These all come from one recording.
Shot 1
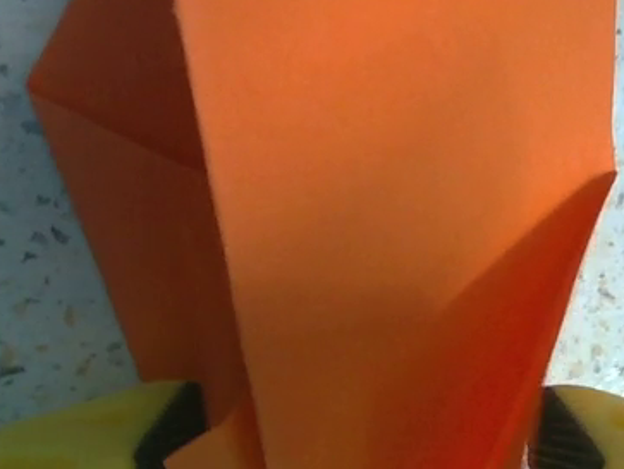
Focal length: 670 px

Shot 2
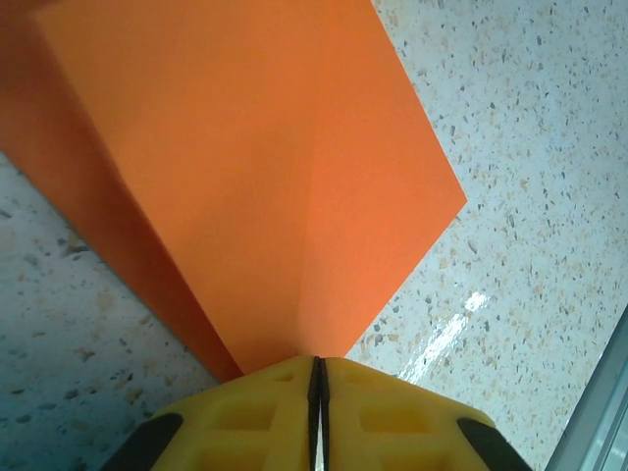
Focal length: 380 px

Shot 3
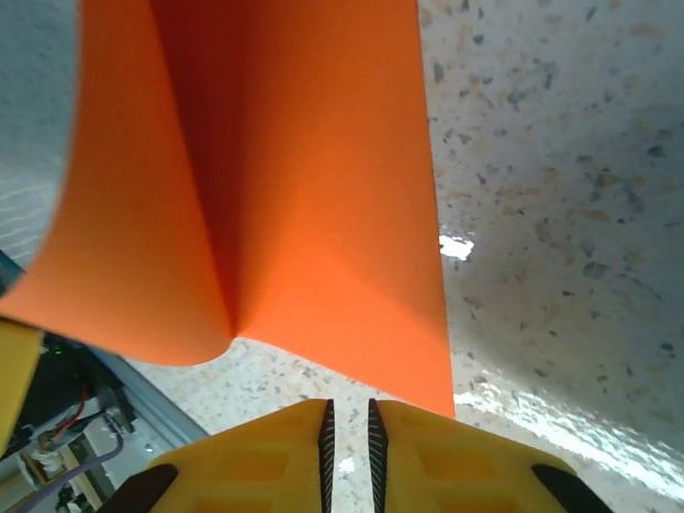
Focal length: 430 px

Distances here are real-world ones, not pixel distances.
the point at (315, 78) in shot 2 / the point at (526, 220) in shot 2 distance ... 0.108 m.
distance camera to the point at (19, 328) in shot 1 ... 0.095 m.
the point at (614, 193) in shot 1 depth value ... 0.132 m.
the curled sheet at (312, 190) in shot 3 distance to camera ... 0.113 m.
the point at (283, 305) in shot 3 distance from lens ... 0.146 m.
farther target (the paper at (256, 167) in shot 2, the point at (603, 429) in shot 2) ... The point at (603, 429) in shot 2.
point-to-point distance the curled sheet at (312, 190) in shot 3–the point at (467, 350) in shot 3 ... 0.056 m.
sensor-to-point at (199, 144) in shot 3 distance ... 0.138 m.
